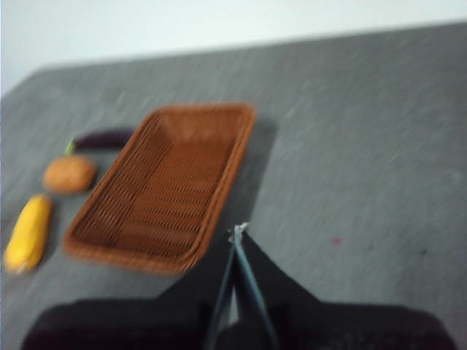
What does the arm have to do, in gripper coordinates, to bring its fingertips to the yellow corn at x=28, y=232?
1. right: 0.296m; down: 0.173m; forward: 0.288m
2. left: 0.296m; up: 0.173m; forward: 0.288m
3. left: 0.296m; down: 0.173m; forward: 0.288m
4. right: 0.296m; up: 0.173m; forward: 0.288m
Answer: 3
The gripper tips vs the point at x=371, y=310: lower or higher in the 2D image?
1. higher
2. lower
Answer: 1
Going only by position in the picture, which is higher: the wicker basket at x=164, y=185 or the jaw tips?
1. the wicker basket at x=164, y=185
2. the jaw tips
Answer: 1
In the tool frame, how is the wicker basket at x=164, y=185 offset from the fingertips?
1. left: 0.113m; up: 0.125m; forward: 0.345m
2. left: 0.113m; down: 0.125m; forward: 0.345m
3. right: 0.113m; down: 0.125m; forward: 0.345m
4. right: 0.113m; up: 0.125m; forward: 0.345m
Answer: 2
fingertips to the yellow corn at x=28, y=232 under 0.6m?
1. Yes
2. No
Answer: 1
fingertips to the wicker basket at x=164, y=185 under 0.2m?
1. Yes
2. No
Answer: 2
